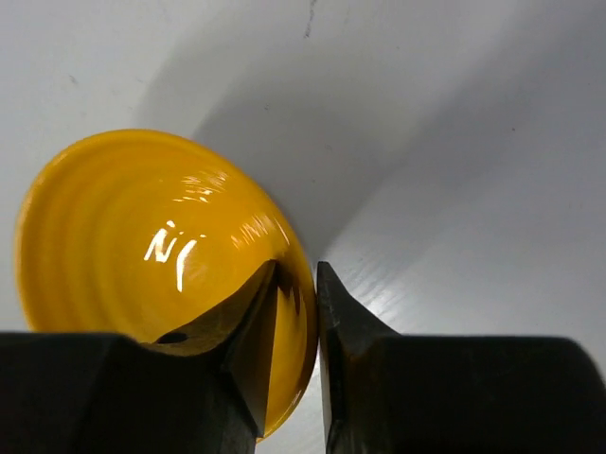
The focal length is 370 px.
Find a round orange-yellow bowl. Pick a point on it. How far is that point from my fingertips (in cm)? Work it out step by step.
Where the fingertips would meet: at (296, 270), depth ≈ 14.9 cm
Round orange-yellow bowl: at (142, 229), depth ≈ 17.6 cm
Forward = object depth − fingertip depth = 17.6 − 14.9 = 2.7 cm
Right of the fingertips ≈ -7.4 cm
Down from the fingertips ≈ -1.6 cm
Straight-line distance = √(forward² + right² + down²) = √(2.7² + (-7.4)² + (-1.6)²) = 8.0 cm
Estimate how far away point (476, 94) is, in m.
0.17
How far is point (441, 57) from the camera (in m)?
0.17
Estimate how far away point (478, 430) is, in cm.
2.8
